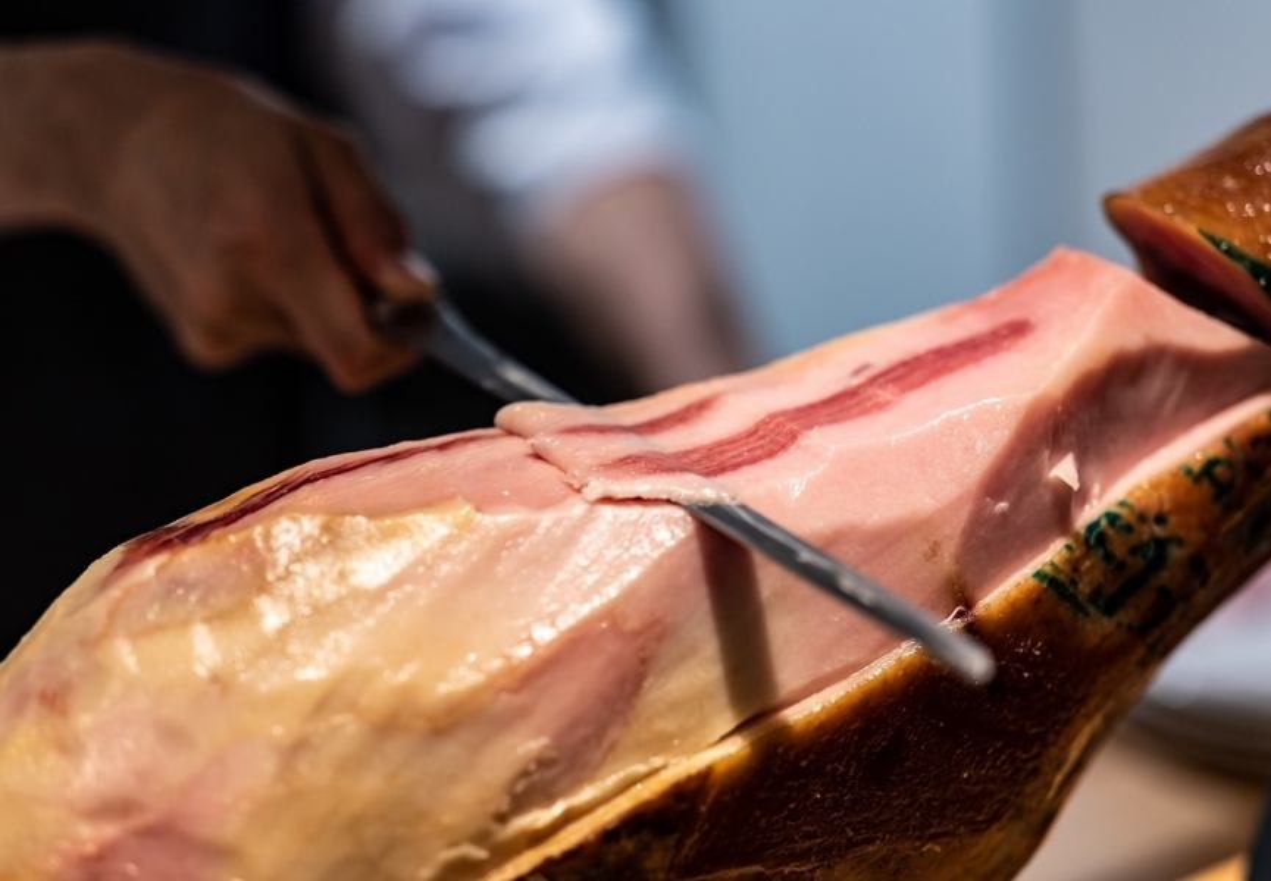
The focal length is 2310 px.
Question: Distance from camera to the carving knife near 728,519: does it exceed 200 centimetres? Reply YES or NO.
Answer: NO.

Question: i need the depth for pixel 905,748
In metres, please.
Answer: 0.770 metres.

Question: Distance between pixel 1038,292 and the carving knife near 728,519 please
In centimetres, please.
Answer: approx 20.2 centimetres

